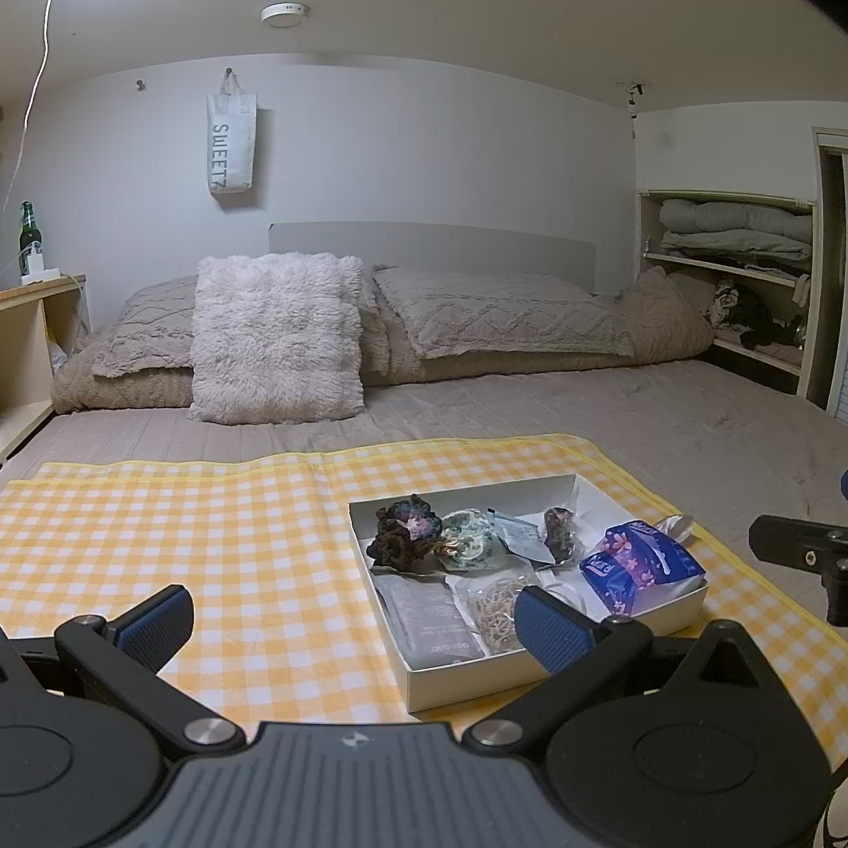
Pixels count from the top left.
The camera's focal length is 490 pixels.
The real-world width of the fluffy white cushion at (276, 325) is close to thirty-five centimetres.
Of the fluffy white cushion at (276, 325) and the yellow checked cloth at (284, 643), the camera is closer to the yellow checked cloth.
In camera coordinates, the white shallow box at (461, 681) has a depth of thirty-four centimetres.
